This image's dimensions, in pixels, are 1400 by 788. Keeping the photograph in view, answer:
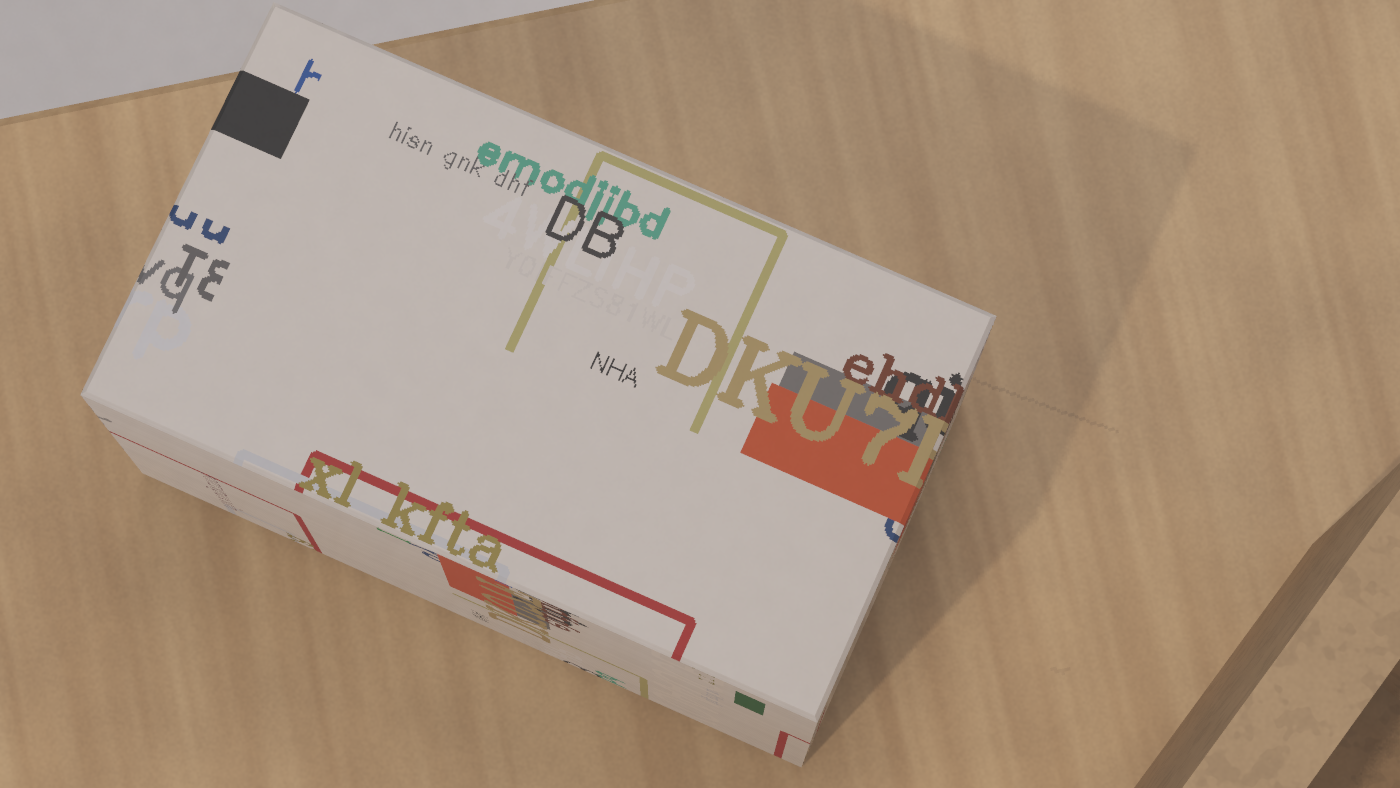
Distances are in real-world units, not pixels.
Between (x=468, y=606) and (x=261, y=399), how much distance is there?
0.212ft

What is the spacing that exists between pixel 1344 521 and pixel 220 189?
19.0 cm

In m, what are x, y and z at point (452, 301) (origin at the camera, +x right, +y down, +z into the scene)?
(-0.039, -0.015, 0.572)

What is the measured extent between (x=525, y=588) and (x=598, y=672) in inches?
2.51

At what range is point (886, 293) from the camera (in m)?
0.573

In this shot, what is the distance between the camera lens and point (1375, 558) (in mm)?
515

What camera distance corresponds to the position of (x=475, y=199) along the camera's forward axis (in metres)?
0.576

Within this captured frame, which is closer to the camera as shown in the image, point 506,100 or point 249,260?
point 249,260

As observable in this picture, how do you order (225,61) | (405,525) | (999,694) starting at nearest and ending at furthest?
(405,525) < (999,694) < (225,61)

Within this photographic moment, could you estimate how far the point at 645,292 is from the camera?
22.55 inches

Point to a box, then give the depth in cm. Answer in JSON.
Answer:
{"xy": [536, 381], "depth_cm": 57.0}

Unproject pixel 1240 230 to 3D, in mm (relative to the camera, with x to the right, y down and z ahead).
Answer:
(97, -29, 648)

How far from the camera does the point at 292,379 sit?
57.0 cm

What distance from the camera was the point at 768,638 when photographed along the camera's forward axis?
22.12 inches

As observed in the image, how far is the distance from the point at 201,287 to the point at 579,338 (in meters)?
0.060

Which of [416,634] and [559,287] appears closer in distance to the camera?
[559,287]

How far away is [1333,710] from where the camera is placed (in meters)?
0.510

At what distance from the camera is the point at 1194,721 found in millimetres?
596
